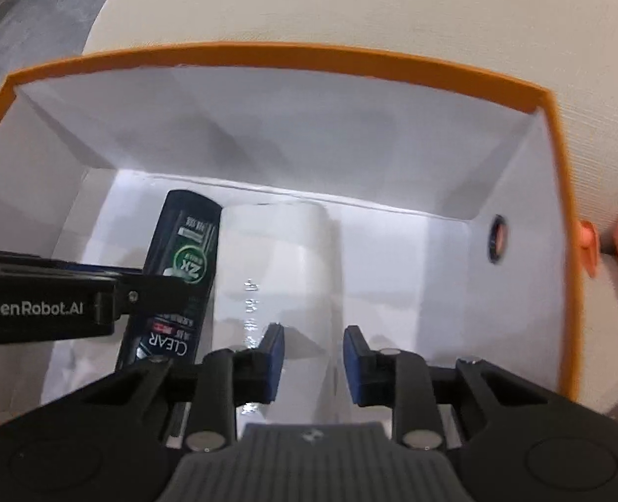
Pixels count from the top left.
Q1. What's the front-to-back distance from the spot at pixel (128, 429) to the spot at pixel (19, 216), relative to the camera, in meters?
A1. 0.136 meters

Q2. Please tell me whether the spot at pixel (85, 292) or the spot at pixel (289, 299) is farther from the camera.
A2. the spot at pixel (289, 299)

Q3. Is the spot at pixel (402, 7) more in the foreground than the spot at pixel (73, 21)? True or false?
A3. true

Q4. how far away is the spot at pixel (305, 298) from the camera in this shot
I need it in meters.
A4. 0.175 meters

